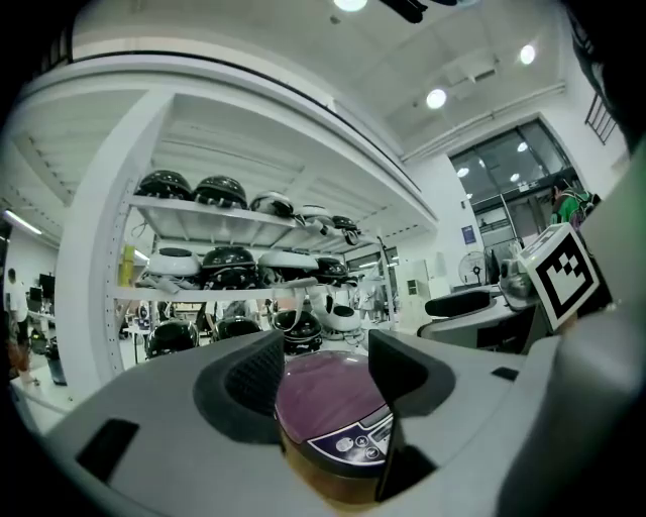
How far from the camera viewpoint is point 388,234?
4.588m

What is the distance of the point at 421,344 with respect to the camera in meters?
0.070

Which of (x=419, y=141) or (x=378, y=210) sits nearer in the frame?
(x=378, y=210)

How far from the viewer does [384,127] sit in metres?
3.303

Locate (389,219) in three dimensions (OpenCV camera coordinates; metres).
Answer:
(1.519, -0.877, 3.483)

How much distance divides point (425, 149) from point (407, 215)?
2947 millimetres

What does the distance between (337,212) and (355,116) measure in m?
2.488

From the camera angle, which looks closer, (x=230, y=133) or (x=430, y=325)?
(x=430, y=325)

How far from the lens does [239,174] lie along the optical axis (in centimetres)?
163.7

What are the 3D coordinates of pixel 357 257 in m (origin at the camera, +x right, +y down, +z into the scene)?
(1.221, 0.083, 5.814)

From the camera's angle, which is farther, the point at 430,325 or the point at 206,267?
the point at 206,267

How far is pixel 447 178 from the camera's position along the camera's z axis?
342.2 centimetres

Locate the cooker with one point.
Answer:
[328, 405]

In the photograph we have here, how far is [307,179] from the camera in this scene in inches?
68.92

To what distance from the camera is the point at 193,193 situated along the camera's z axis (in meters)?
0.630

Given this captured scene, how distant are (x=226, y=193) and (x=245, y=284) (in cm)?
46.7

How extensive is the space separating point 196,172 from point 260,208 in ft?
4.926

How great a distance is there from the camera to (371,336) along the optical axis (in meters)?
0.105
